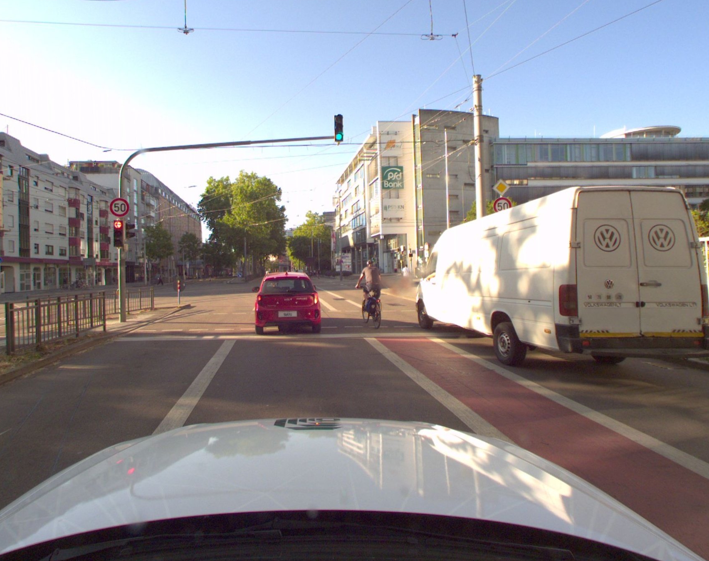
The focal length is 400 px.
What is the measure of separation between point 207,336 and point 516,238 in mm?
6803

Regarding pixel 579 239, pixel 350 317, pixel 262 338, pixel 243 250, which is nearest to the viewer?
pixel 579 239

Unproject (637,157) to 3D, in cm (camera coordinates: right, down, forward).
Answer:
(4495, -1972, 7116)

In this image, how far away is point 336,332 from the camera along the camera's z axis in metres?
10.0

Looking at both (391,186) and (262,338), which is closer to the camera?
(262,338)

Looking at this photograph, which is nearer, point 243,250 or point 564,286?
point 564,286

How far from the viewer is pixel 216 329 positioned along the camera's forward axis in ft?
34.0

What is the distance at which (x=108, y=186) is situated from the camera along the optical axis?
70.8 m

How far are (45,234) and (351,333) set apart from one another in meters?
54.4

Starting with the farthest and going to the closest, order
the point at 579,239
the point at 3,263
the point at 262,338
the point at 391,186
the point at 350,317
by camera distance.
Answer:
the point at 391,186 > the point at 3,263 > the point at 350,317 > the point at 262,338 > the point at 579,239

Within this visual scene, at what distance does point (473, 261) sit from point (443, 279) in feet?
4.80

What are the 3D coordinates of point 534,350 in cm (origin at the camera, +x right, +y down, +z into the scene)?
(285, 110, 701)

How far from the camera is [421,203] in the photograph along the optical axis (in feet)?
205

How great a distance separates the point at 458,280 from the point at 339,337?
2.80 metres

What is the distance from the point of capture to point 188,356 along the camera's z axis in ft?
23.1

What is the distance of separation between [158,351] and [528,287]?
21.5 ft

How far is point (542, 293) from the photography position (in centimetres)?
591

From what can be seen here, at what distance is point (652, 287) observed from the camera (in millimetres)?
5581

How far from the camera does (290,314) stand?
9.26 m

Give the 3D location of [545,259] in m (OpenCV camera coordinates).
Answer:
(2.54, -0.29, 5.86)

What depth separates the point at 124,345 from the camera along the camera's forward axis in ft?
26.4

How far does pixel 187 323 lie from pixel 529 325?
9.04m

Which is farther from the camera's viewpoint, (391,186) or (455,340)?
(391,186)
